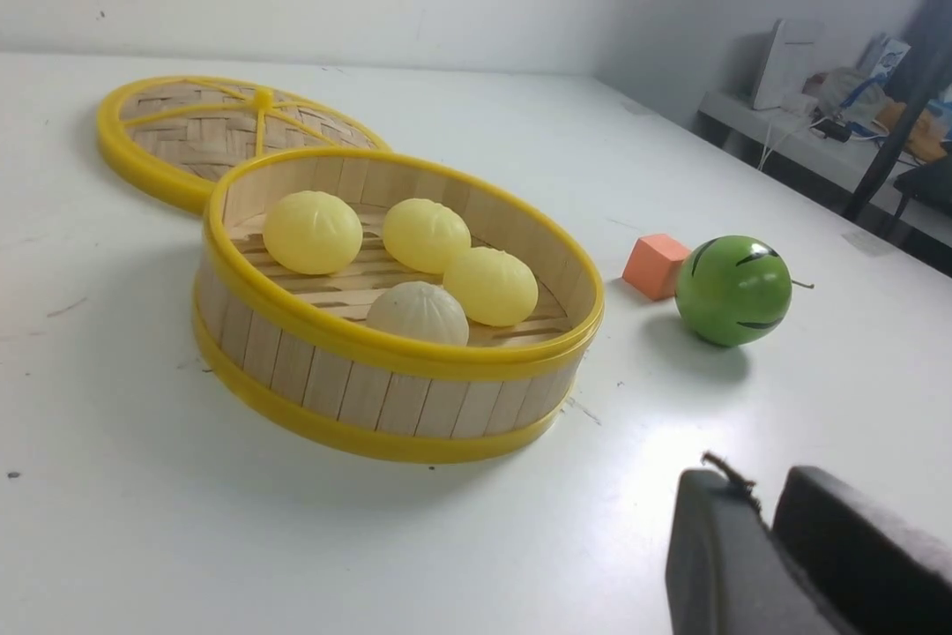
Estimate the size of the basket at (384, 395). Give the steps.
Physical span ≈ 19.5 cm
Edges: (203, 254), (578, 361)
Span in the image = √((578 − 203)² + (361 − 254)²) = 390 px
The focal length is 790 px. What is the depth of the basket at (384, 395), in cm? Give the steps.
Depth = focal length × physical span ÷ span in the image = 790 × 19.5 ÷ 390 = 39.5 cm
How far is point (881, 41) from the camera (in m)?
1.682
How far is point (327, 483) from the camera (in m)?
0.361
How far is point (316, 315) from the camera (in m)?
0.354
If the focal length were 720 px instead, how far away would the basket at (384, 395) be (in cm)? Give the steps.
Depth = focal length × physical span ÷ span in the image = 720 × 19.5 ÷ 390 = 36.0 cm
